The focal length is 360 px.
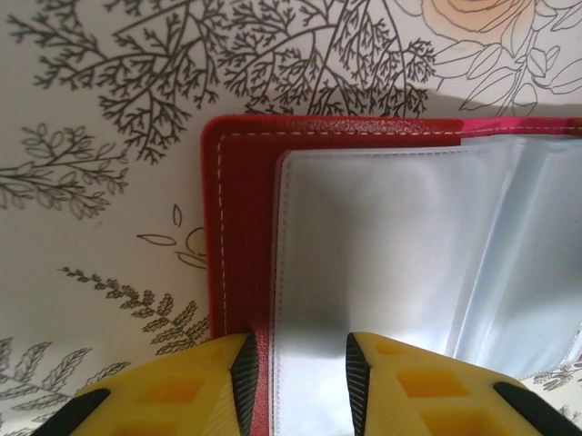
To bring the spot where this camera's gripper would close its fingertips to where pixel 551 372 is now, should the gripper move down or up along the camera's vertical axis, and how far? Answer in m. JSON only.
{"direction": "down", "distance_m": 0.038}

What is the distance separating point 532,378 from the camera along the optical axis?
0.522ft

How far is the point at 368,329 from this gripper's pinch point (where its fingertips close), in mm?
19

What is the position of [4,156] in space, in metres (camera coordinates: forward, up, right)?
(0.061, 0.011, -0.050)

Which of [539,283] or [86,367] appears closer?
[86,367]

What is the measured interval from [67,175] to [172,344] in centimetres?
4.7

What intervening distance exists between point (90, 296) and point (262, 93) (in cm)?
5.7

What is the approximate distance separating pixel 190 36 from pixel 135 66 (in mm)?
11

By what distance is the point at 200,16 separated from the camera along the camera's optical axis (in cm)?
6.3

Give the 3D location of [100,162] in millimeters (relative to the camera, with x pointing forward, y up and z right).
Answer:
(66, 11, -37)

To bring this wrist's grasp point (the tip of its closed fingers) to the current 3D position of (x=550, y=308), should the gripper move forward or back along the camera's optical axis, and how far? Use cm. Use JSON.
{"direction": "forward", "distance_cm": 2.6}

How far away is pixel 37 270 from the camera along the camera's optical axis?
70mm

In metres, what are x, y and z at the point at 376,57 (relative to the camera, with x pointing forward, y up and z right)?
(0.076, 0.035, 0.018)

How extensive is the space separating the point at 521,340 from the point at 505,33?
99mm

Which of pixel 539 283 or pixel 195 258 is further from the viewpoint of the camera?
pixel 539 283

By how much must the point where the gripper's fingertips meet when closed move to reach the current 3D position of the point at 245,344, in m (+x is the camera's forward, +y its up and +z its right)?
(-0.010, 0.005, -0.013)

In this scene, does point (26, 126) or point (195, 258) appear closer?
point (26, 126)

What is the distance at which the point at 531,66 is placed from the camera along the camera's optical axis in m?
0.091

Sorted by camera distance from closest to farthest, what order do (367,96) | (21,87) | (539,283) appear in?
(21,87)
(367,96)
(539,283)

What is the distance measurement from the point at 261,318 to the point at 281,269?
14mm

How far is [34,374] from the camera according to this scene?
0.079m

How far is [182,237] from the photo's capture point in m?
0.078

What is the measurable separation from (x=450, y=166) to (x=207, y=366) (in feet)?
0.228

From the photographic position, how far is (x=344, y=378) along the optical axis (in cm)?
10.0

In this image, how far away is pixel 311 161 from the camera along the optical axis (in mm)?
72

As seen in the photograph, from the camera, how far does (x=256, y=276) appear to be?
8.1 centimetres

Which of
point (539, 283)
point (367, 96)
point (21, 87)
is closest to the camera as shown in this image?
point (21, 87)
